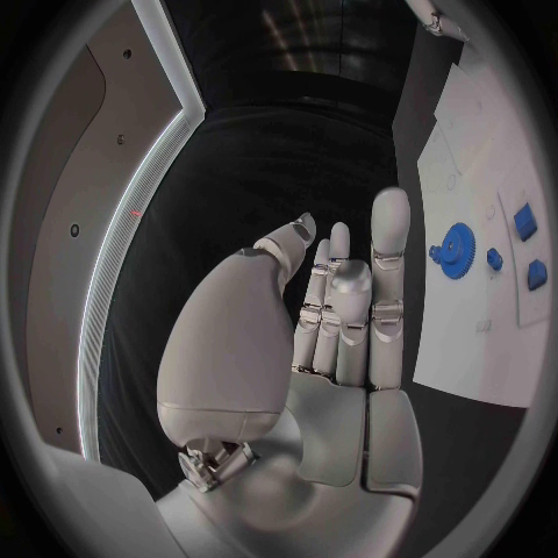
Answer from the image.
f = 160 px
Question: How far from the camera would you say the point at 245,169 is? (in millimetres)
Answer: Close to 761 mm.

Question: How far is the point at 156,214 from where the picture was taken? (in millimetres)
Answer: 936 mm.

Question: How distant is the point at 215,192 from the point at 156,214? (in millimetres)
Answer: Somewhere around 603 mm.

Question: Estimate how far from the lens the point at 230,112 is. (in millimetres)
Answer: Roughly 1051 mm.

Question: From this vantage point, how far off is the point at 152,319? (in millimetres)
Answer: Approximately 694 mm.

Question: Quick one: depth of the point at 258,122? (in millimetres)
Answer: Roughly 869 mm.

